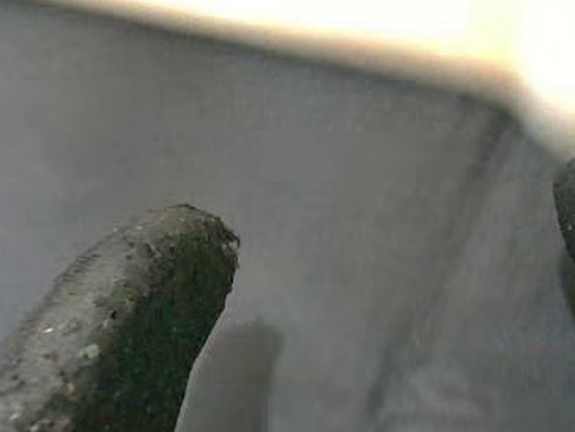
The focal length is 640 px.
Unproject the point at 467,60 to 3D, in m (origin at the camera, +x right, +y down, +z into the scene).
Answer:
(0.046, -0.039, 0.159)

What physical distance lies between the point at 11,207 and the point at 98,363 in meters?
0.118

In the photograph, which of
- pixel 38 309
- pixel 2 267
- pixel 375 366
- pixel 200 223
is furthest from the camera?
pixel 2 267

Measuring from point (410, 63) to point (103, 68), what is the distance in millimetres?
91

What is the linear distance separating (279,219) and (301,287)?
0.019 meters

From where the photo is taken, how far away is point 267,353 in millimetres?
135

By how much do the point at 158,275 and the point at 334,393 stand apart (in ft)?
0.192

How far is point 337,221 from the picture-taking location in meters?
0.150

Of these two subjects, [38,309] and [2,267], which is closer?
[38,309]

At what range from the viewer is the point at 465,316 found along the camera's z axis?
130 millimetres

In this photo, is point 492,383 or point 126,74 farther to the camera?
point 126,74

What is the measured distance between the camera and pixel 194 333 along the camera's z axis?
9.3 centimetres

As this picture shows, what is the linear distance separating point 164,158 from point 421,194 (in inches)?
2.65

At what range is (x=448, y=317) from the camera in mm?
131

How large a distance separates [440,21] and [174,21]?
0.265ft

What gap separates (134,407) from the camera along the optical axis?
7.4cm

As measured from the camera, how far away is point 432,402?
122 millimetres

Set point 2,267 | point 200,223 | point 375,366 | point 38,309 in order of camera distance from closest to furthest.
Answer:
point 38,309
point 200,223
point 375,366
point 2,267

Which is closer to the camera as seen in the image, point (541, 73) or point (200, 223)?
point (200, 223)

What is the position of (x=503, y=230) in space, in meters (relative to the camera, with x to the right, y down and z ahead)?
(0.047, 0.003, 0.139)

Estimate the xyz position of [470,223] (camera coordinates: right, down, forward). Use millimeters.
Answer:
(41, 2, 142)

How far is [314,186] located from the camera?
15.7 cm

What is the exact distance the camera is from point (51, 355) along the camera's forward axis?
6.7 centimetres
